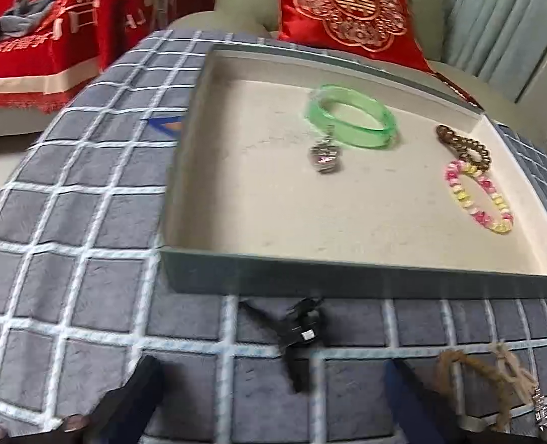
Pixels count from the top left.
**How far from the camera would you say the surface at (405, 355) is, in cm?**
Close to 13.1 cm.

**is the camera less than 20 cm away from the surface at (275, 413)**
yep

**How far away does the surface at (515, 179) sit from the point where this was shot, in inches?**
Approximately 9.3 in.

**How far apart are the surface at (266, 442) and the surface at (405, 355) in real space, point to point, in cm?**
The distance is about 7.9 cm.

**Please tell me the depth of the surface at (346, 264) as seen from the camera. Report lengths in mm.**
It's about 116 mm away.

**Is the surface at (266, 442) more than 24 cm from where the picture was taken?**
nope

